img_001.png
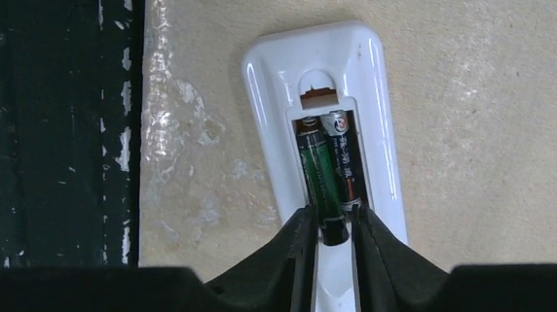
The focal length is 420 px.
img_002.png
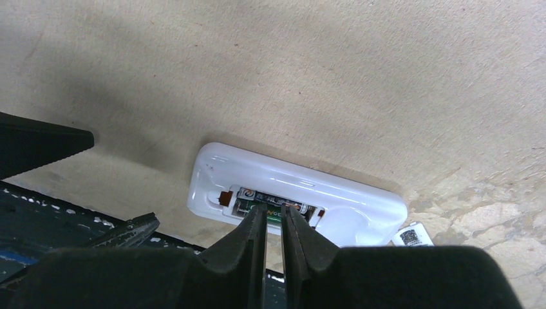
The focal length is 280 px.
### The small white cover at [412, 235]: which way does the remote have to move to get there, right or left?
right

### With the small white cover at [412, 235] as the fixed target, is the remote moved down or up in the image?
down

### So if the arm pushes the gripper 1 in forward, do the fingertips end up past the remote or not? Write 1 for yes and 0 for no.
1

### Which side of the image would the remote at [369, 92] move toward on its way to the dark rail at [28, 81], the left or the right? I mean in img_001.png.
left

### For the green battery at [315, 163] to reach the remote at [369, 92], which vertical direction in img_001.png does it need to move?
up

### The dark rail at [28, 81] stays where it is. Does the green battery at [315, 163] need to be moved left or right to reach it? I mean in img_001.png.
left

